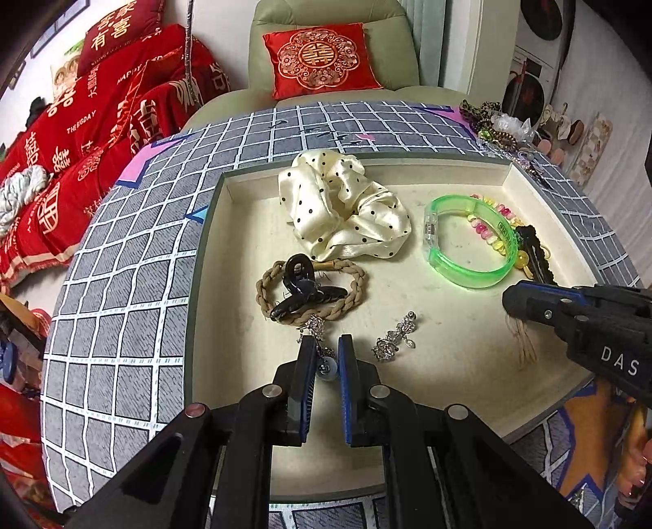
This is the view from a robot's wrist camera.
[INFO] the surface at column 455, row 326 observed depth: 14 centimetres.
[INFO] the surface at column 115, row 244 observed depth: 19 centimetres.
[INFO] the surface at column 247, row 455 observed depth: 5 centimetres.
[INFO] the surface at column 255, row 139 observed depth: 29 centimetres.
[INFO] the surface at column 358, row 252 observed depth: 15 centimetres.
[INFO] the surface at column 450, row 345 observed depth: 13 centimetres.
